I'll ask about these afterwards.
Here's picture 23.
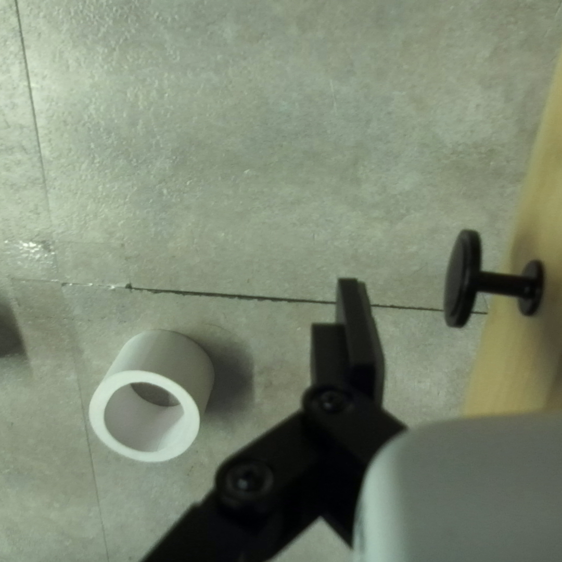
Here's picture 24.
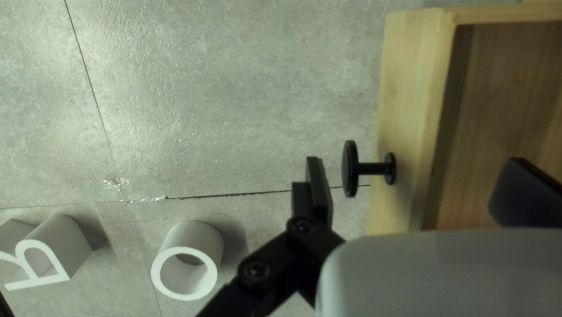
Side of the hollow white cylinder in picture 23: left.
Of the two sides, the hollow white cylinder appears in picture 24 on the left.
